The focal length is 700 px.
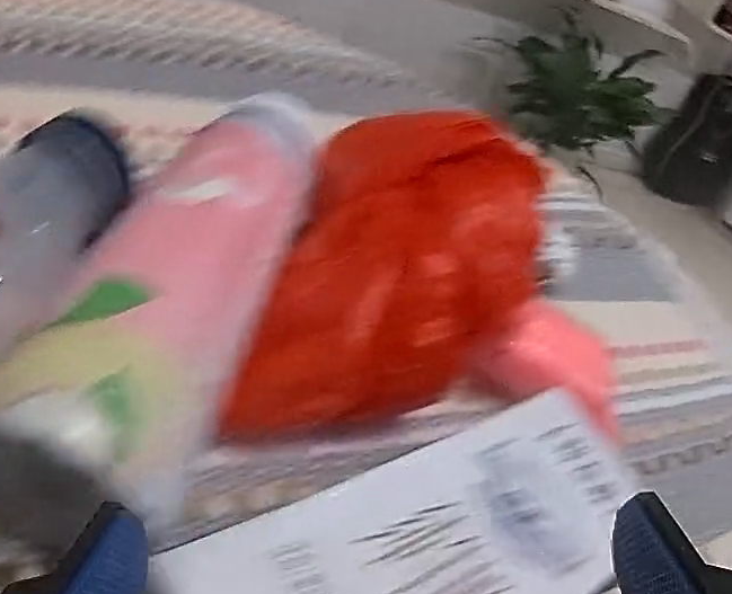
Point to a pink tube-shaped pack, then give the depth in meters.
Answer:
(158, 280), 0.157 meters

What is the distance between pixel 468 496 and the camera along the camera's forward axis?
0.158 meters

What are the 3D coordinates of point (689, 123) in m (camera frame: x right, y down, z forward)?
(1.167, -0.641, 2.273)

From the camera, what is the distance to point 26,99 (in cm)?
26.4

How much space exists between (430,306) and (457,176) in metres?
0.049

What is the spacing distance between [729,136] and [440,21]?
126.5cm

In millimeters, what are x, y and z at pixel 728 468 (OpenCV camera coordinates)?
(159, 74, 270)

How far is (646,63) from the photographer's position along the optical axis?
2114 millimetres

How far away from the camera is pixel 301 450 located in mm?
200

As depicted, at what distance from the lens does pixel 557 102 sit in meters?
1.790

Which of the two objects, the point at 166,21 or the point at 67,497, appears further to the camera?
the point at 166,21

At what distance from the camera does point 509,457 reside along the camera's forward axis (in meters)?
0.172

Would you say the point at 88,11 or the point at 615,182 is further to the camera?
the point at 615,182

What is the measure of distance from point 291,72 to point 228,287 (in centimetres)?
21.9

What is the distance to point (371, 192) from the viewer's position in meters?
0.214

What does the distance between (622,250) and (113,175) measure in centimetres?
26.9

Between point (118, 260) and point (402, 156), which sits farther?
point (402, 156)

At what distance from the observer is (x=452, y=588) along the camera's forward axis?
138 millimetres
